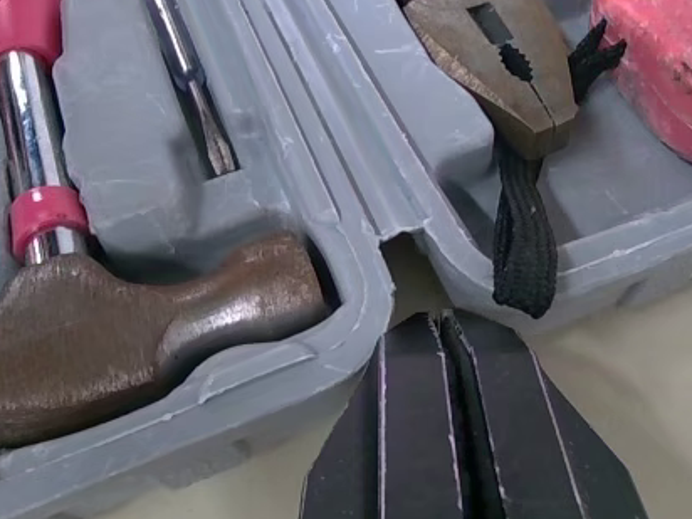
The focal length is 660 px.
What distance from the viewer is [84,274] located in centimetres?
10.1

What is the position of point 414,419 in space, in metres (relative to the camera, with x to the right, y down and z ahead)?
(0.007, 0.017, 0.068)

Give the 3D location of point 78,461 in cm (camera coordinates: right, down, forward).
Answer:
(-3.5, 2.6, 8.5)

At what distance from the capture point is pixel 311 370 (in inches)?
3.54

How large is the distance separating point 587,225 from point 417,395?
5.8 centimetres

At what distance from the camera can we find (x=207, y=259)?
4.51 inches

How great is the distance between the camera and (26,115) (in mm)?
123

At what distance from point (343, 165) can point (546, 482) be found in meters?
0.065

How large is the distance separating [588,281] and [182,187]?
6.9cm

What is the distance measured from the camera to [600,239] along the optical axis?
0.328 ft

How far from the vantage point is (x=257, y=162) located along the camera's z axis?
0.397ft

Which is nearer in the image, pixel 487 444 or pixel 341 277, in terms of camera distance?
pixel 487 444

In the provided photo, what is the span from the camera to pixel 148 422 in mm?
88

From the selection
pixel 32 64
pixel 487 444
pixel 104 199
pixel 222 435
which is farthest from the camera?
pixel 32 64

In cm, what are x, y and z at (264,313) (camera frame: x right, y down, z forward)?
(-1.2, 0.8, 9.7)

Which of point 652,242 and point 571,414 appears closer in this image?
point 571,414

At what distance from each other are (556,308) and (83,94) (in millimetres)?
94

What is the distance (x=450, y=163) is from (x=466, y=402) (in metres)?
0.048

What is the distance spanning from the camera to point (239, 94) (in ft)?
0.411

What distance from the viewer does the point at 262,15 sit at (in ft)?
0.432

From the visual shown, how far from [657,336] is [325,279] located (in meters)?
0.054

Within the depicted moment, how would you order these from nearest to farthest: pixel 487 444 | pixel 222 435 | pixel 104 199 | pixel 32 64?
pixel 487 444, pixel 222 435, pixel 104 199, pixel 32 64

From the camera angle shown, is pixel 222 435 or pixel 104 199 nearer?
pixel 222 435
